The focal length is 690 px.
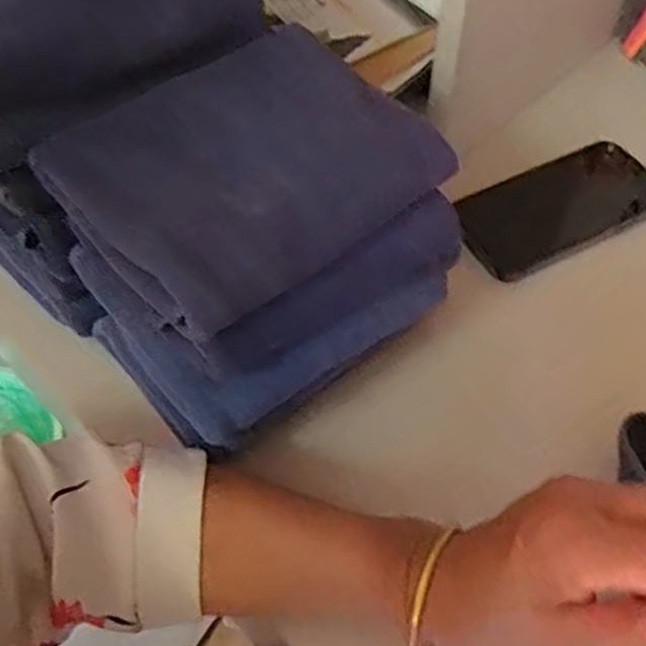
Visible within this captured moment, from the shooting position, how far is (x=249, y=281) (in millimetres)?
291

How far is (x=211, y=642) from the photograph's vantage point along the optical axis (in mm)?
993

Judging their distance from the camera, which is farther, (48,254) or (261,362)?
(48,254)

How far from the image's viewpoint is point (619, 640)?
0.25 metres

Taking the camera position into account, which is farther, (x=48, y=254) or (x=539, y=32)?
(x=539, y=32)

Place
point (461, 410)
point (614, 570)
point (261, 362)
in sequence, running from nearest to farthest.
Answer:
point (614, 570)
point (261, 362)
point (461, 410)

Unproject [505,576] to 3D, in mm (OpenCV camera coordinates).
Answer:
(68, 94, 257)

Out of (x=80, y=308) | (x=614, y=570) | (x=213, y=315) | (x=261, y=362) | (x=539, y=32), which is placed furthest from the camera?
(x=539, y=32)

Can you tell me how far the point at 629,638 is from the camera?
0.25 metres

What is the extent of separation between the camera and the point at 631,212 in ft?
1.61

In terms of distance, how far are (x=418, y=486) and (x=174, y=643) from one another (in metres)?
0.71

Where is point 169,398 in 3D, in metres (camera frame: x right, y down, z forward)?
(-0.077, 0.038, 0.344)

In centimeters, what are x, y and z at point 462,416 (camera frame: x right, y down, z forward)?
(9.0, 6.0, 44.7)

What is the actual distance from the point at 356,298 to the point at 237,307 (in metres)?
0.07

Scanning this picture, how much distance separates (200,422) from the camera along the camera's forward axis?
0.34 meters

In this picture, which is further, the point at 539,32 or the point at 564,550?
the point at 539,32

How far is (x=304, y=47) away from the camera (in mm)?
352

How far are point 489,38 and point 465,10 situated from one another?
0.197ft

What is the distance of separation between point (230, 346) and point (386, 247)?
3.57 inches

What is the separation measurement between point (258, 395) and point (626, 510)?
16.0 cm

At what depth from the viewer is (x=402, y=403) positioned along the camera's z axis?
1.388ft

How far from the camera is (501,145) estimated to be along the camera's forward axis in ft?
1.79

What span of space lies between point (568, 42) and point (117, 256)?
41.8cm
